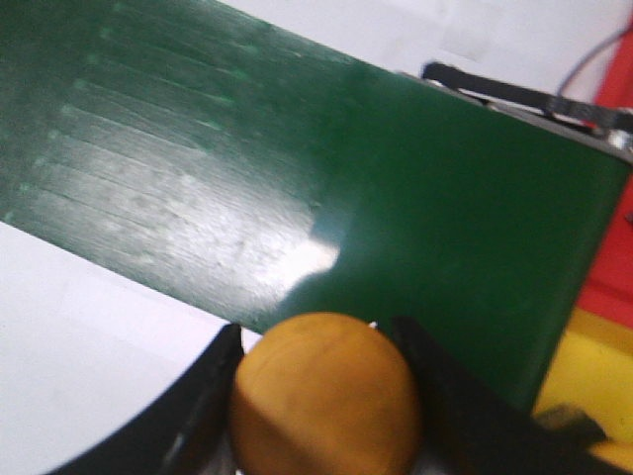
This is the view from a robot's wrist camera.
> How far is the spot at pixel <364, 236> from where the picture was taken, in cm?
24 cm
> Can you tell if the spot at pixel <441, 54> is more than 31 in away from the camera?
no
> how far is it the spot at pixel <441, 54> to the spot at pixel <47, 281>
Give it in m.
0.29 m
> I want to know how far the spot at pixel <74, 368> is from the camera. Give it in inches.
12 in
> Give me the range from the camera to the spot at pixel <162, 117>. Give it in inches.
10 in
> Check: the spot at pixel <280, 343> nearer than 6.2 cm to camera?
no
